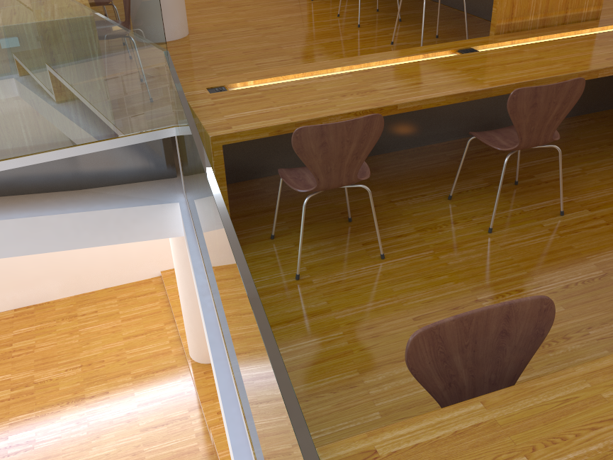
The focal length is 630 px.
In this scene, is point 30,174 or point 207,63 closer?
point 30,174

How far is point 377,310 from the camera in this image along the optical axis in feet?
8.31

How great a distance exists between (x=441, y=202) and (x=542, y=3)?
57.4 inches

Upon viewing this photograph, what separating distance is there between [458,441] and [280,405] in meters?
0.36

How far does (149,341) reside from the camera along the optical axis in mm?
6930

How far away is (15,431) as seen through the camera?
5886 mm

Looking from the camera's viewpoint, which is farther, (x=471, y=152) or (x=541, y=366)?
(x=471, y=152)

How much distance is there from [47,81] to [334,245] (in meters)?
1.56

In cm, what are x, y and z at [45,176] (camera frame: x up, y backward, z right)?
(29, -337, -142)

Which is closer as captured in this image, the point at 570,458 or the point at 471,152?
the point at 570,458

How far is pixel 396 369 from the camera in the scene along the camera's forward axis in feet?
7.37

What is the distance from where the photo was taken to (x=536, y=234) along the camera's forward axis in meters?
2.99

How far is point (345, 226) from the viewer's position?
3101 mm

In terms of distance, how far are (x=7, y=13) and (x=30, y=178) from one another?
93 centimetres

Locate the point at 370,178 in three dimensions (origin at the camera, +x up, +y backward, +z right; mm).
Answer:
(290, -3540, 361)

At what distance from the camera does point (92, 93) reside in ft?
9.98

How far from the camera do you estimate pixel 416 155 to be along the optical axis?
377 centimetres

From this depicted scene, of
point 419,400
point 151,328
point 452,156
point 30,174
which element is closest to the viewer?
point 419,400

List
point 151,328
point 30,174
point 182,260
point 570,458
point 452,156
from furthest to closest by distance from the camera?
point 151,328 > point 182,260 > point 452,156 > point 30,174 > point 570,458

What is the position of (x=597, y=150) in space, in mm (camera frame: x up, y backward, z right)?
(465, -3744, 1707)

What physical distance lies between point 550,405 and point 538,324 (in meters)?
0.24

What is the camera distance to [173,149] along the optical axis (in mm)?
3991

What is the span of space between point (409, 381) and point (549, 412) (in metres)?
0.93
